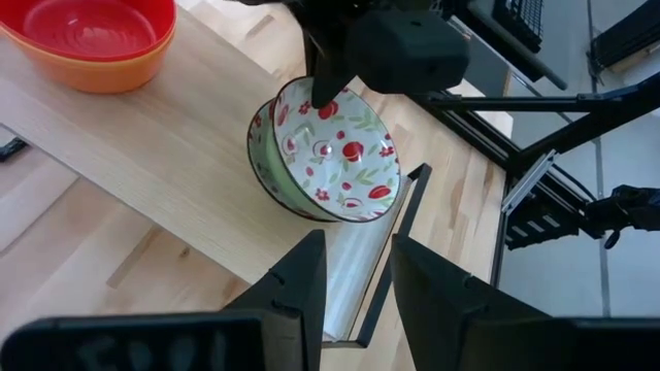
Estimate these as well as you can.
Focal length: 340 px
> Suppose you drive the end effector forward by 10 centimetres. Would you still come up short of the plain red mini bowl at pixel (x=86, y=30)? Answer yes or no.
Yes.
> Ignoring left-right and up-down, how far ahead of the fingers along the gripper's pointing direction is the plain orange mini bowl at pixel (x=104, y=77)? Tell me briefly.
Roughly 16.5 centimetres ahead of the tips.
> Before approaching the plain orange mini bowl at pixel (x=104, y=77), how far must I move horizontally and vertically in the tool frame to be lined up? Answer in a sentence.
Move 18.3 centimetres left and 4.9 centimetres up.
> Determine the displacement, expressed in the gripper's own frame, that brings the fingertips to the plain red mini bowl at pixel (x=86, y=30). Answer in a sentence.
The gripper should go 22.3 centimetres left, 8.7 centimetres up and 21.5 centimetres forward.
